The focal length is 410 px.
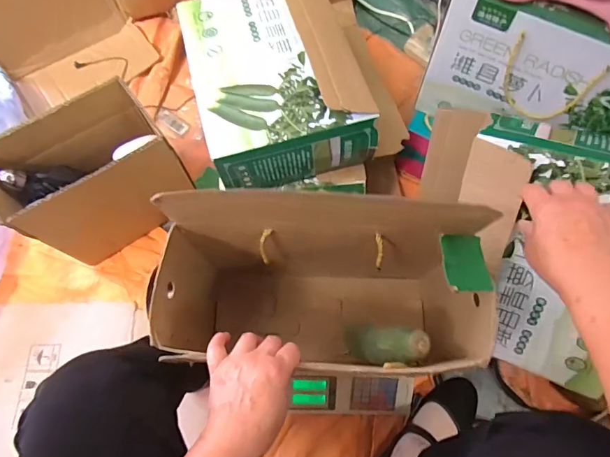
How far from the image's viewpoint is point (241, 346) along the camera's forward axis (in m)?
0.432

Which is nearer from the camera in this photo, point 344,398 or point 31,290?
point 344,398

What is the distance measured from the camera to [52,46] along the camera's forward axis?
1.037 meters

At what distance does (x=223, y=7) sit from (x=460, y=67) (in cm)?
43.7

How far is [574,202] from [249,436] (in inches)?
14.11

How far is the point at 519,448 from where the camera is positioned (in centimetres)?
38.3

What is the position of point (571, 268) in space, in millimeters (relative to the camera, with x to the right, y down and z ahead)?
(222, 33, 335)

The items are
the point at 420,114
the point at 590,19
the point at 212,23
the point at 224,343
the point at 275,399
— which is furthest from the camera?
the point at 420,114

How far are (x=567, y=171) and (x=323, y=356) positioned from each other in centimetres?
45.8

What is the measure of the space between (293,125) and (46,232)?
0.435 metres

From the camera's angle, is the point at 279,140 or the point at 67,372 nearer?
the point at 67,372

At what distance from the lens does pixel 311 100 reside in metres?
0.653

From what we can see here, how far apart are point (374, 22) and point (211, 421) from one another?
105.9 centimetres

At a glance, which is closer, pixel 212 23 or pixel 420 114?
pixel 212 23

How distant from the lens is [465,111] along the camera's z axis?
0.652 meters

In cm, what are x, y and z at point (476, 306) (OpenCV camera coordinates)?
(20.7, 9.4, 49.2)

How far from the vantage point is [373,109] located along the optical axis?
0.635 metres

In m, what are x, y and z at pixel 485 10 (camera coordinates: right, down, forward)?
(0.265, -0.318, 0.588)

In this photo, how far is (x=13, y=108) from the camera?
3.166 ft

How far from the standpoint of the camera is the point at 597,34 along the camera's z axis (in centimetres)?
53.8

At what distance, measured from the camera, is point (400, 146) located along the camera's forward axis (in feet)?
2.558

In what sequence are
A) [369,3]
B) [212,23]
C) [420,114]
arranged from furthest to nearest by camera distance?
[369,3] > [420,114] > [212,23]

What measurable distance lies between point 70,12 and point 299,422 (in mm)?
1064
